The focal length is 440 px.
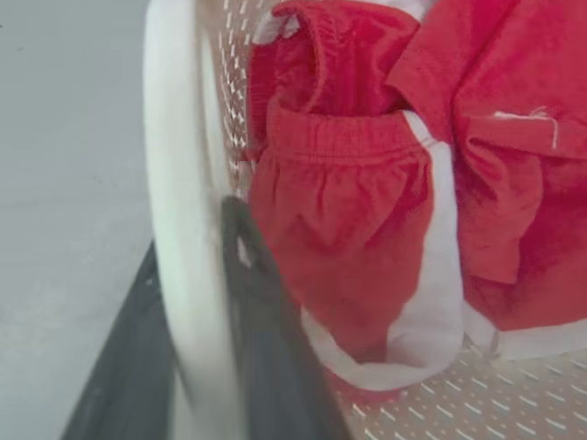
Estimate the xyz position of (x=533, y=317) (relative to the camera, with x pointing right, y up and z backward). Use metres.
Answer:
(0.116, -0.047, -0.235)

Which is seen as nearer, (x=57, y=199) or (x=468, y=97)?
(x=468, y=97)

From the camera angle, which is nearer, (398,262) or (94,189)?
(398,262)

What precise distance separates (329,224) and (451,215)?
5.1cm

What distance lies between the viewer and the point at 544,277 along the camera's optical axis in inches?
8.77

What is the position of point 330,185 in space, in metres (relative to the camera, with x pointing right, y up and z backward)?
(0.015, 0.015, -0.186)

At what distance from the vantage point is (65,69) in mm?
289

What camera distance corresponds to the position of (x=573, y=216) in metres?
0.212

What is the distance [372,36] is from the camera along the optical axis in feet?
0.666

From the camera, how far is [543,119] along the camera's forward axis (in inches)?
7.88

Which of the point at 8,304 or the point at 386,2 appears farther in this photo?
the point at 8,304

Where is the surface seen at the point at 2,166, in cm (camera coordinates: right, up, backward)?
(-21.3, 3.8, -28.7)

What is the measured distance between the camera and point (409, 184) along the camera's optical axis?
188 mm

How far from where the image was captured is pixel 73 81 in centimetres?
29.0

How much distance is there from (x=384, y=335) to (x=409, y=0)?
0.528ft

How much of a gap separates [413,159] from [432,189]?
0.58 inches

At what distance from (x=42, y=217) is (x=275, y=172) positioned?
0.203 m

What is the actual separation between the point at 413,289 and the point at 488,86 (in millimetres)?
95

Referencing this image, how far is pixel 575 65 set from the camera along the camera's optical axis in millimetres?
202

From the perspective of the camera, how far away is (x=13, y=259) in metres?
0.289

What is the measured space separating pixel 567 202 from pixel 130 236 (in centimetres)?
24.7
